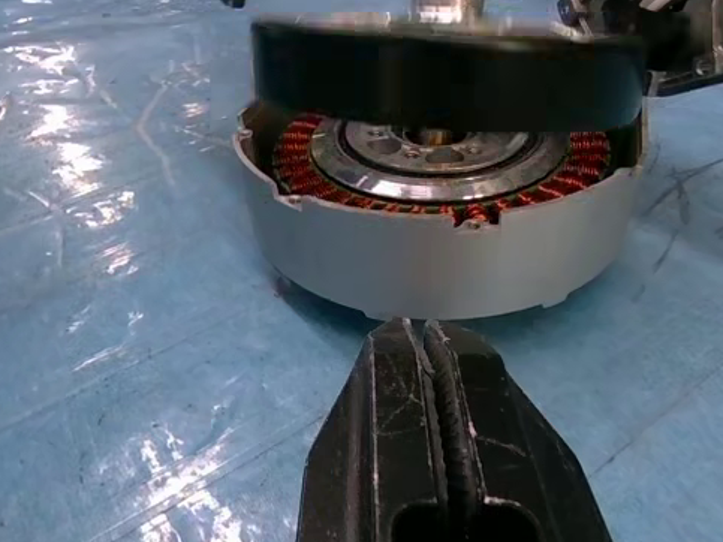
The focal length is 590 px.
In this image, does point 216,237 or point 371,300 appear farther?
point 216,237

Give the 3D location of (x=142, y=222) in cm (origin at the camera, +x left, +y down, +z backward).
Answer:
(6.4, -1.4, -17.2)

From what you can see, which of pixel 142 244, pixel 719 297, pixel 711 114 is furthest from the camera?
pixel 711 114

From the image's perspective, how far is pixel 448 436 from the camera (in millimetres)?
70

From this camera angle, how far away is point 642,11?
13.8 centimetres

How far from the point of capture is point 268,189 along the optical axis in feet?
0.38

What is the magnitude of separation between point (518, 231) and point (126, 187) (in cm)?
13.4

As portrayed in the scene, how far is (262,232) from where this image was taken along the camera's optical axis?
0.405 feet

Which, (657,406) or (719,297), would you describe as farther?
(719,297)

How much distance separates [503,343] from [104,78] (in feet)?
0.77

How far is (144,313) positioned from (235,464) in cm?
5.1

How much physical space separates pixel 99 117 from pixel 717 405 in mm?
230

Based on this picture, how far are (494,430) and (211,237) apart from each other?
114 mm

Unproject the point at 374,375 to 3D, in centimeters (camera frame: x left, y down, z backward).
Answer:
(-0.2, 1.4, -7.8)

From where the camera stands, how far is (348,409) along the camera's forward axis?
2.94 inches

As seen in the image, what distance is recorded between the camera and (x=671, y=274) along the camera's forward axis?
0.449ft

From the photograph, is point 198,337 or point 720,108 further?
point 720,108

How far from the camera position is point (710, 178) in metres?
0.17

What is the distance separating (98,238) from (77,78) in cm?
14.9

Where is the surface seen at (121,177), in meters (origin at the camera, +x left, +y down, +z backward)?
(0.080, -0.031, -0.196)

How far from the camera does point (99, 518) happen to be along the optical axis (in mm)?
101

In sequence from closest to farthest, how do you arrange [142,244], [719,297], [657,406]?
[657,406], [719,297], [142,244]

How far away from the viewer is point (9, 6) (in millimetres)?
408
